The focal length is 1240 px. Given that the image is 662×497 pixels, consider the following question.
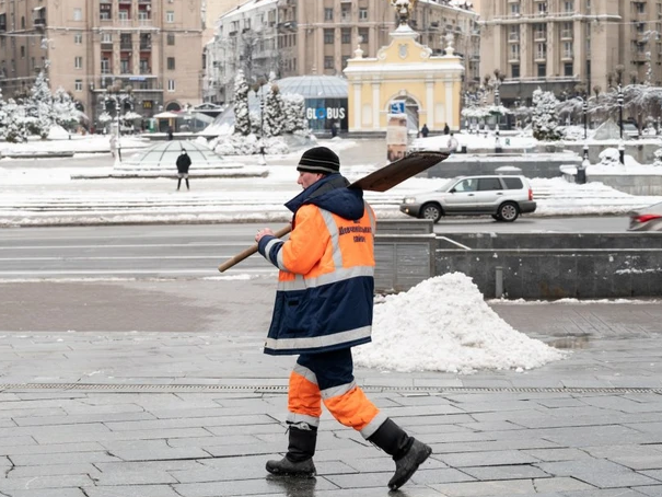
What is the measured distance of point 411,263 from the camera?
17297 mm

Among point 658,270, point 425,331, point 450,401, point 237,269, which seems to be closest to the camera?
point 450,401

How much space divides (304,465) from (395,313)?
4633 millimetres

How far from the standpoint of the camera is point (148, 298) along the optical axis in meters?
17.3

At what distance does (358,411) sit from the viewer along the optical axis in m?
6.83

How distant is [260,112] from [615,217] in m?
43.5

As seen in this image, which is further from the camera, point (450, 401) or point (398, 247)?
point (398, 247)

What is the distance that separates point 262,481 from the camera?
7021 mm

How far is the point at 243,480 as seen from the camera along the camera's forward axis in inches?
277

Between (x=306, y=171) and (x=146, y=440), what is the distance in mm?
2264

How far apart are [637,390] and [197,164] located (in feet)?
141

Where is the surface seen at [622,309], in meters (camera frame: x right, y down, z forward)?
(3.63, 0.76, 15.76)

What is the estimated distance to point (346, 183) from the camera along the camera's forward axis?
718cm

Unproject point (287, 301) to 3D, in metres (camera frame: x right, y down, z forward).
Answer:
(-0.24, 0.29, 6.90)

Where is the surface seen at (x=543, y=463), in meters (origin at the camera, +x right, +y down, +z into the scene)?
(1.25, 1.27, 7.43)

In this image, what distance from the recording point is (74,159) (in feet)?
228

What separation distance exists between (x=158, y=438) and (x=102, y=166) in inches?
2103

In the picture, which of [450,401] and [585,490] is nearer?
[585,490]

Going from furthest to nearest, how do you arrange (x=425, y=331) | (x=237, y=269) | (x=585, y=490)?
(x=237, y=269)
(x=425, y=331)
(x=585, y=490)

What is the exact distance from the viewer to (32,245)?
27.6 meters

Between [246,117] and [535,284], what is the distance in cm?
5722

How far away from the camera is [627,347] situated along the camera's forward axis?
12.3 m

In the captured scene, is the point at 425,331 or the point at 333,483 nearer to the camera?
the point at 333,483
